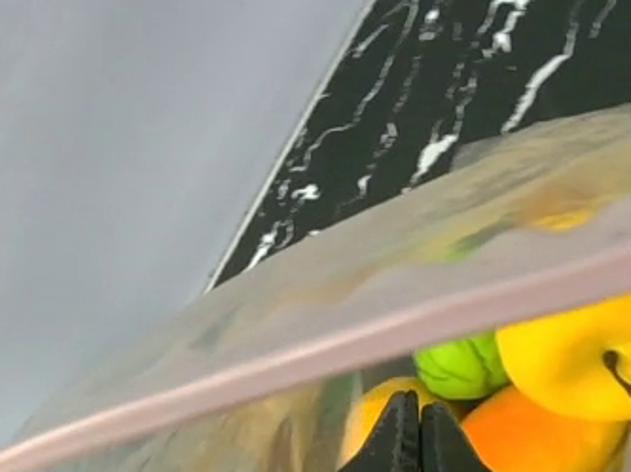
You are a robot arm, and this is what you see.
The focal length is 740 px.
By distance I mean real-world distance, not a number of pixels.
Q1. What's the length of the vector from the spot at pixel 209,120 to the spot at pixel 533,126? Tell me briefly.
A1. Best guess: 25.3cm.

Q2. i need the depth for the spot at pixel 29,133
Tell me briefly.
A2. 49.5cm from the camera.

Q3. which is nearer, the spot at pixel 396,448 or the spot at pixel 533,126
Tell me briefly.
A3. Pretty sure it's the spot at pixel 396,448.

Q4. depth from camera for the spot at pixel 319,186
Tell me briefly.
A4. 48.3cm from the camera.

